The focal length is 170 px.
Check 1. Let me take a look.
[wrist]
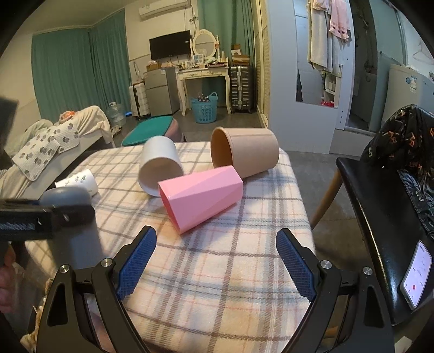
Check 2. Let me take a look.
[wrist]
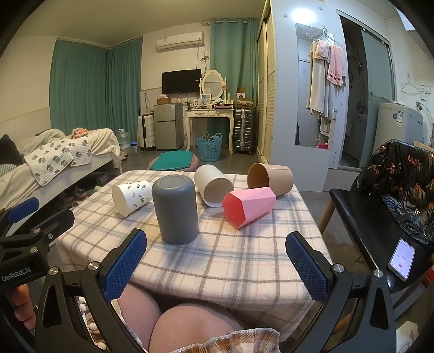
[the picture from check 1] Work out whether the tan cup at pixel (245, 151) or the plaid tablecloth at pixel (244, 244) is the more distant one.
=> the tan cup
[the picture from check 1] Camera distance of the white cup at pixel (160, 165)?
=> 0.229 metres
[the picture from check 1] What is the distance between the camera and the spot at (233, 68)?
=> 1.865 metres
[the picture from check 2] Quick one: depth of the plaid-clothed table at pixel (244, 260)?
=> 0.231 metres
